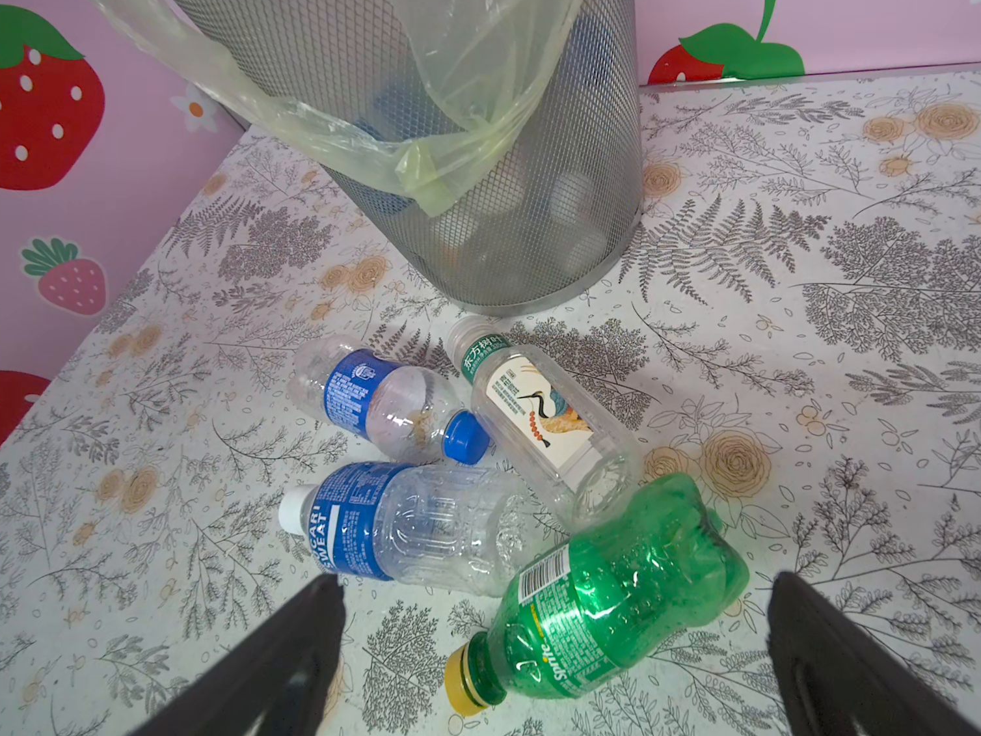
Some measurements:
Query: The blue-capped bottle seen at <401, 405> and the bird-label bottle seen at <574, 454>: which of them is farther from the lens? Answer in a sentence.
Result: Of the blue-capped bottle seen at <401, 405> and the bird-label bottle seen at <574, 454>, the one farther from the camera is the blue-capped bottle.
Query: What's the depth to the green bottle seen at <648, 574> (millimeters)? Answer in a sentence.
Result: The green bottle seen at <648, 574> sits 193 mm from the camera.
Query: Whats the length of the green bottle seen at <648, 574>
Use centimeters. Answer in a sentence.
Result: Measured end to end, the green bottle seen at <648, 574> is approximately 15.9 cm.
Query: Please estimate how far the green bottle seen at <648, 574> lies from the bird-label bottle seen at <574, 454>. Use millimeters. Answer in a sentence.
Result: The distance from the green bottle seen at <648, 574> to the bird-label bottle seen at <574, 454> is 61 mm.
